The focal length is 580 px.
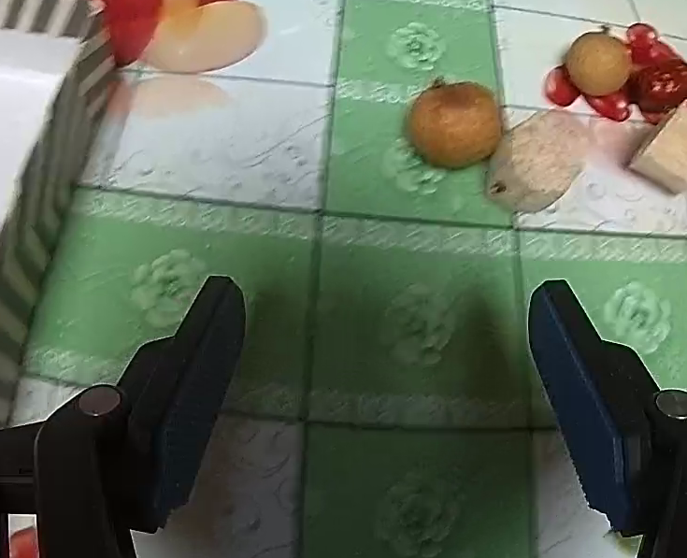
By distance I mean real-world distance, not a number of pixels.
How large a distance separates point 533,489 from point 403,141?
0.365 ft

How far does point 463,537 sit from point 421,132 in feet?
0.369

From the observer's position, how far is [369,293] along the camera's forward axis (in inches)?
6.24

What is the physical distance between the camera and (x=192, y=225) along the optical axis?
0.163 m

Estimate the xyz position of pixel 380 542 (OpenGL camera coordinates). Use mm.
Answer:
(8, -66, -133)

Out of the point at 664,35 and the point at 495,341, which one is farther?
the point at 664,35

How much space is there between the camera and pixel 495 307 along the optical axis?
159 mm

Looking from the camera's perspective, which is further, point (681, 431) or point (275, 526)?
point (275, 526)

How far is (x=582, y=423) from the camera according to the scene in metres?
0.087

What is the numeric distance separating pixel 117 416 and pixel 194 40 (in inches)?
5.94

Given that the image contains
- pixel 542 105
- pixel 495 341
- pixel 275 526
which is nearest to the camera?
pixel 275 526

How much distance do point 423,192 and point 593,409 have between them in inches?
4.01

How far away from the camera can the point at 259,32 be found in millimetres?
190

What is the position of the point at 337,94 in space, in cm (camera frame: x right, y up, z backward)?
(-0.2, 6.0, -18.2)

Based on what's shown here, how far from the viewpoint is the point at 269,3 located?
196 mm

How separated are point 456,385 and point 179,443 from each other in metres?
0.086

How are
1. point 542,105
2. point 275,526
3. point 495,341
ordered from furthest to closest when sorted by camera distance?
point 542,105 > point 495,341 > point 275,526

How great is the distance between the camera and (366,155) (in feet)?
0.573

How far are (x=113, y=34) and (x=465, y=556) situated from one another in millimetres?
203

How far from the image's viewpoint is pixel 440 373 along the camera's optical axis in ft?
0.496

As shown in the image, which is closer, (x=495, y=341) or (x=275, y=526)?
(x=275, y=526)

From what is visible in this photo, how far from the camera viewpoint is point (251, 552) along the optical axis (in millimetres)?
131

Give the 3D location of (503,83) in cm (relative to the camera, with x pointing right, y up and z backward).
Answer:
(5.6, 6.7, -18.8)
